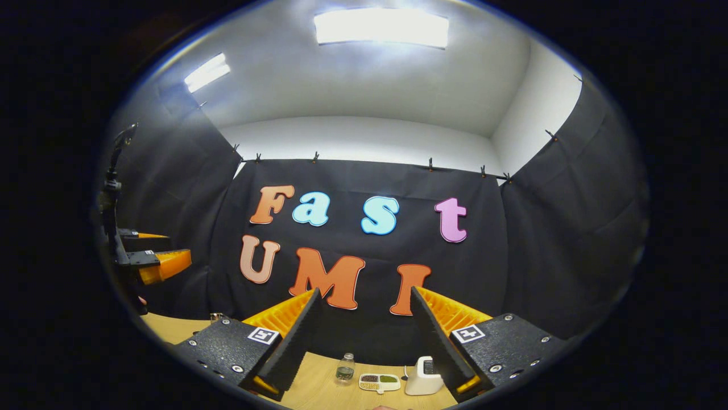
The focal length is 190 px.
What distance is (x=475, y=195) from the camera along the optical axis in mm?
895

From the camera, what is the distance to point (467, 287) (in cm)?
72.0
